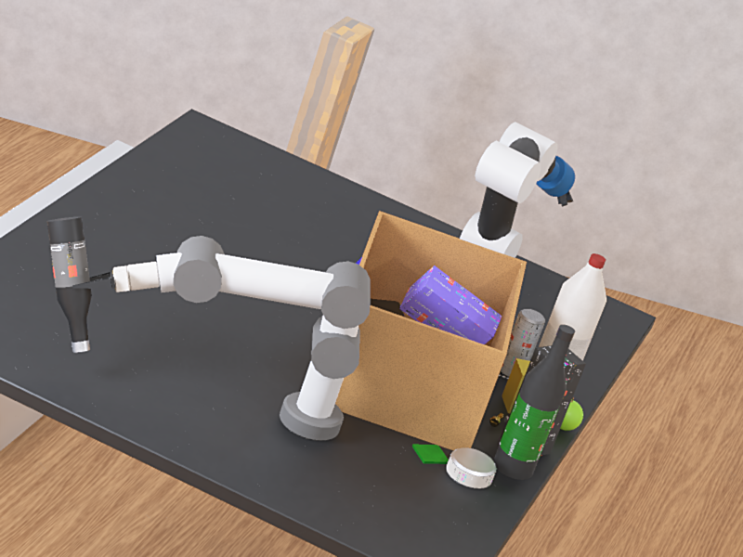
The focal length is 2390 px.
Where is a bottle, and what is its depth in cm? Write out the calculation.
Position in the image: (534, 411)
Edges: (519, 393), (558, 409)
Apparent size = √((558 − 519)² + (409 − 393)²) = 42 px
True size ≈ 7.4 cm
Distance from the camera = focal length × true size ÷ apparent size = 2390 × 7.4 ÷ 42 = 421.1 cm
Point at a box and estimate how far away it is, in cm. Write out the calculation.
Position in the image: (449, 307)
Edges: (413, 284), (488, 340)
Apparent size = √((488 − 413)² + (340 − 284)²) = 94 px
True size ≈ 17.5 cm
Distance from the camera = focal length × true size ÷ apparent size = 2390 × 17.5 ÷ 94 = 444.9 cm
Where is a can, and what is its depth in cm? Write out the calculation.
Position in the image: (471, 468)
Edges: (449, 459), (492, 476)
Apparent size = √((492 − 449)² + (476 − 459)²) = 46 px
True size ≈ 8.2 cm
Distance from the camera = focal length × true size ÷ apparent size = 2390 × 8.2 ÷ 46 = 426.0 cm
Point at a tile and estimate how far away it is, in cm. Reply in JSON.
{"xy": [431, 454], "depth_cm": 429.2}
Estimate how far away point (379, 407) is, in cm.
432.3
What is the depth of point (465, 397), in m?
4.289
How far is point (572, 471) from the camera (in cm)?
625.0
